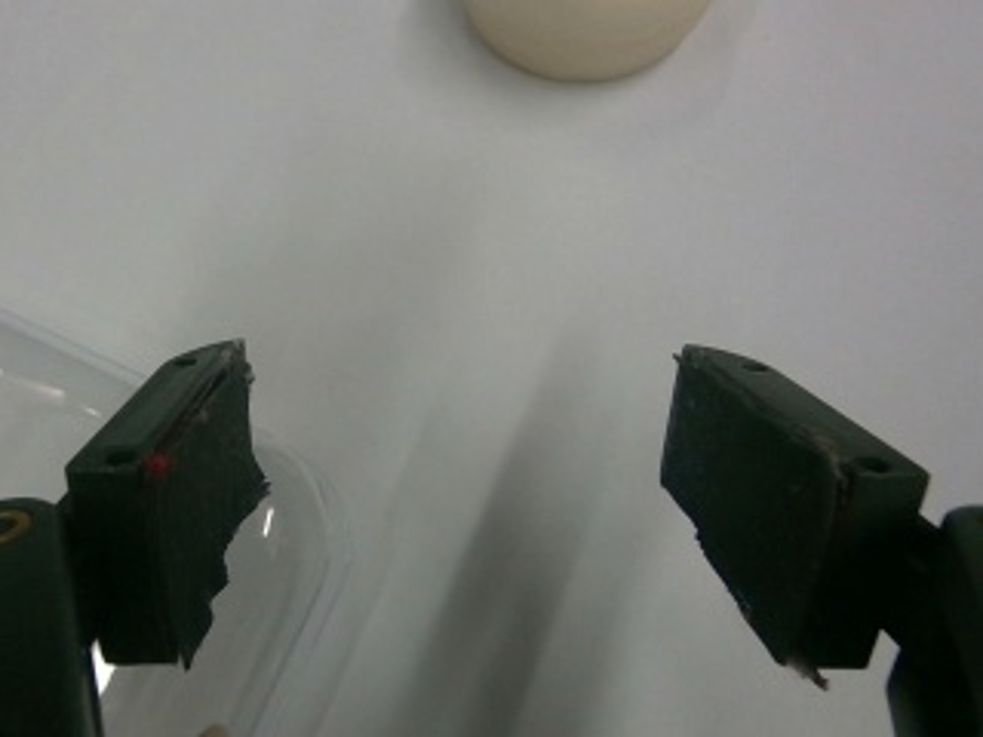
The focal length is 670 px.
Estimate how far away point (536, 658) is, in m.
0.13
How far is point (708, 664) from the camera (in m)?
0.13
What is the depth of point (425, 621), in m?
0.14
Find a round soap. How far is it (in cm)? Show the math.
Pixel: (572, 38)
Edges: (486, 39), (683, 39)
Size in the image = 683 - 486 = 197 px
Real size: about 4.8 cm
Distance from the camera = focal length * real size / size in the image = 670 * 4.8 / 197 = 16.3 cm
